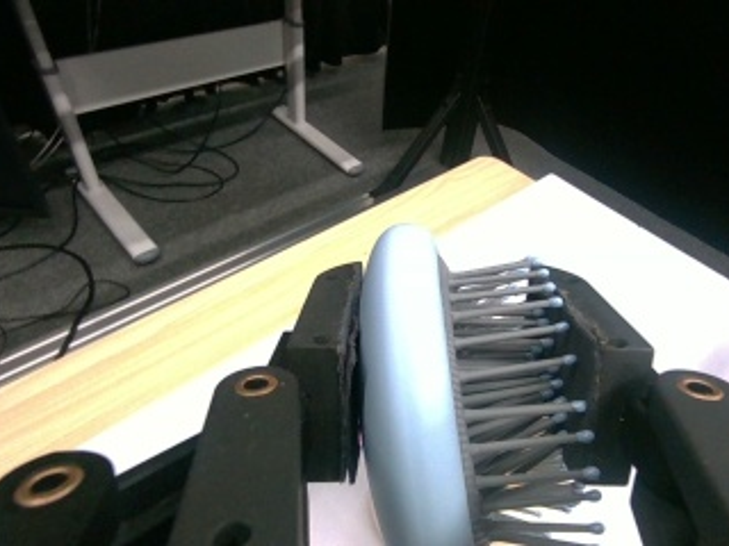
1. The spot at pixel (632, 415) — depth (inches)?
approx. 2.8 in
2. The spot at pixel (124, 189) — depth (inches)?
approx. 63.0 in
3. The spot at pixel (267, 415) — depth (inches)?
approx. 2.5 in
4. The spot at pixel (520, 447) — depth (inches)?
approx. 3.0 in
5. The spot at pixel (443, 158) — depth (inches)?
approx. 70.2 in
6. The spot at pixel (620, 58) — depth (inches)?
approx. 48.6 in
